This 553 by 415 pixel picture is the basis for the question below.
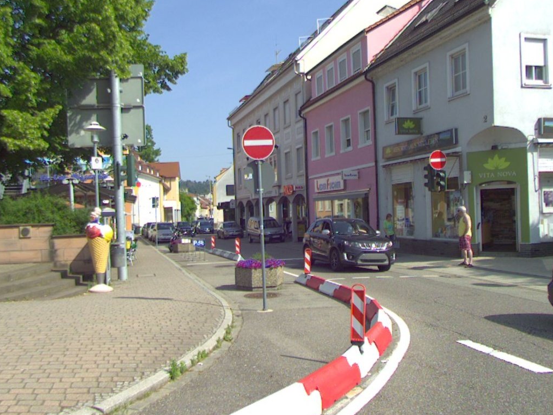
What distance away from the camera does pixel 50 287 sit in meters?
11.4

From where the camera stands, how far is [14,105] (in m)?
13.2

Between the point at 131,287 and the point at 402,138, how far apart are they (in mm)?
13325

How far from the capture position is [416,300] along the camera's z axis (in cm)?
1048

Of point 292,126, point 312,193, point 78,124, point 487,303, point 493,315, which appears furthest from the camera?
point 292,126

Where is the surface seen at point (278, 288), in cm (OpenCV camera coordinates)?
(5, 182, 1250)

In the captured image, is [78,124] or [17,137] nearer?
[17,137]

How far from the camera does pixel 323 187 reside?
30.1 m

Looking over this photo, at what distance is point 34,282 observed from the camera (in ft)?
37.7

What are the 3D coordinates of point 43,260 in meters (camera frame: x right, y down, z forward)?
(-6.04, 1.32, 13.62)

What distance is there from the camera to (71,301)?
32.8 feet

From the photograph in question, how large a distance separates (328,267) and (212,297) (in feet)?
22.2

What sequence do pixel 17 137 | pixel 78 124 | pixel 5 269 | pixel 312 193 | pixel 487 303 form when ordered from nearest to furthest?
pixel 487 303
pixel 5 269
pixel 17 137
pixel 78 124
pixel 312 193

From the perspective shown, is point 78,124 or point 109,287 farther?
point 78,124

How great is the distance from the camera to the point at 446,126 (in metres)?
18.8

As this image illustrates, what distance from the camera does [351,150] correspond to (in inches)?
1049

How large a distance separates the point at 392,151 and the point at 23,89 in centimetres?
1461

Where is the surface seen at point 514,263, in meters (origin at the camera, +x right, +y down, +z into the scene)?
(6.90, 1.58, 16.15)

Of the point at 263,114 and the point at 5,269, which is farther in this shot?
the point at 263,114

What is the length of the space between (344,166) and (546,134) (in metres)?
11.1

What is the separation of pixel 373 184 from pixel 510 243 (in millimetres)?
6525

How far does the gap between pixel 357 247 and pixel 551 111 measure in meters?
7.68

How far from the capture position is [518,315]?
892 centimetres
